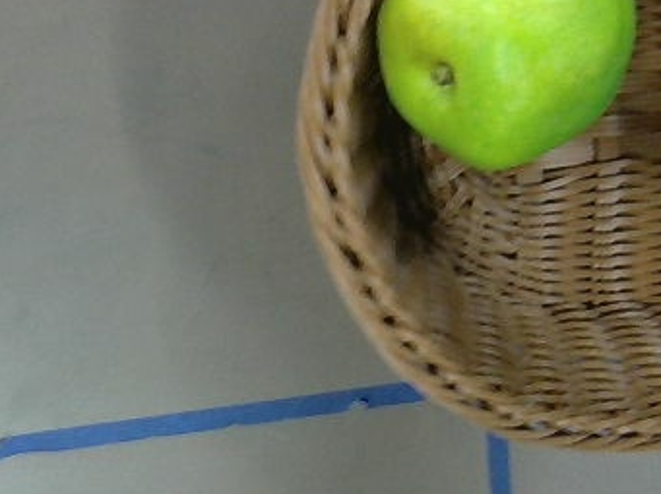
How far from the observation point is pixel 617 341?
36.6 cm

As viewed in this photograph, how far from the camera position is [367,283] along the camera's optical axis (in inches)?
12.13

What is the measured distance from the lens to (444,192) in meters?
0.370

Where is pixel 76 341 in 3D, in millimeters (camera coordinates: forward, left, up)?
(361, 104, -39)

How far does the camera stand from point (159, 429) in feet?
1.219

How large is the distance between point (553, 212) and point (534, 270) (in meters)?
0.024

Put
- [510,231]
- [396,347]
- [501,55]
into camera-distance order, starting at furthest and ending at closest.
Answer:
[510,231] > [396,347] > [501,55]

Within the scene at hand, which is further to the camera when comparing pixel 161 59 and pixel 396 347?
pixel 161 59

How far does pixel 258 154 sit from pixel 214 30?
50 millimetres

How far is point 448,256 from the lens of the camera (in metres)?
0.372

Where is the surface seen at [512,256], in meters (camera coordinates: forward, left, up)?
(0.377, -0.074, -0.004)

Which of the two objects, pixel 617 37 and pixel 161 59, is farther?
pixel 161 59

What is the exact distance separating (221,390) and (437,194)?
11.9cm

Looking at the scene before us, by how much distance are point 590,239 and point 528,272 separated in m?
0.028

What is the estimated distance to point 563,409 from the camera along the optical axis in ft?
1.081

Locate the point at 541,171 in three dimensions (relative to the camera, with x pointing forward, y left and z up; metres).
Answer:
(0.373, -0.084, 0.029)

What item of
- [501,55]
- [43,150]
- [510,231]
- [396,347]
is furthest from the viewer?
[510,231]

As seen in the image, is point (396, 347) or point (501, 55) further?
point (396, 347)

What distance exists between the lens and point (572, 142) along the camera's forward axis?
37.2cm

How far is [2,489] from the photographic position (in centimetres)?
36.5

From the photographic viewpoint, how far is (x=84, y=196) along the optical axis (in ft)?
1.162

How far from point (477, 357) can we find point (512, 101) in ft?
0.318

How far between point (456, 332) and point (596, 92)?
0.097m
